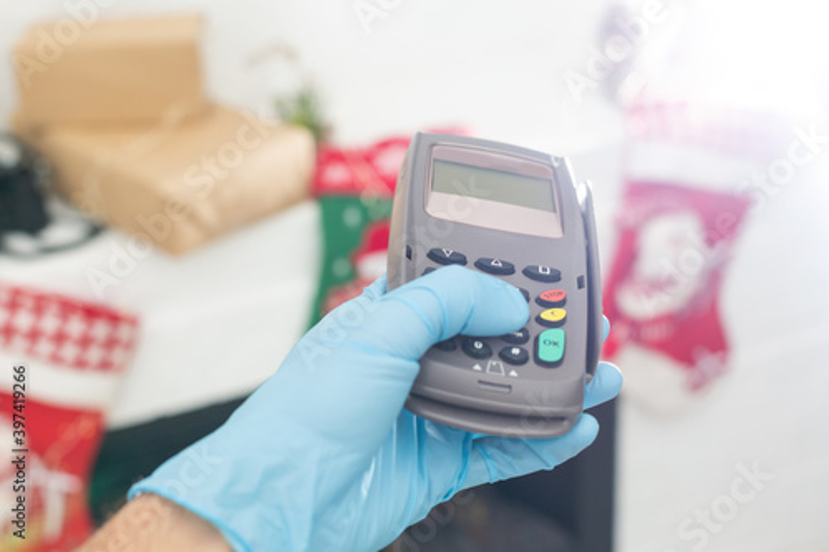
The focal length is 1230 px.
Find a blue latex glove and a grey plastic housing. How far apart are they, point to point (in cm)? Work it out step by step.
Blue latex glove: pixel (362, 426), depth ≈ 53.0 cm
Grey plastic housing: pixel (566, 252), depth ≈ 55.4 cm
Gap across the image ≈ 11.8 cm
Depth gap = 55.4 − 53.0 = 2.4 cm
Total distance = √(gap across the image² + depth gap²) = √(11.8² + 2.4²) = 12.0 cm
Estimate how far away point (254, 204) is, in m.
0.784
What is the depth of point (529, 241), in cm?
55.7
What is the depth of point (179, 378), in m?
0.804
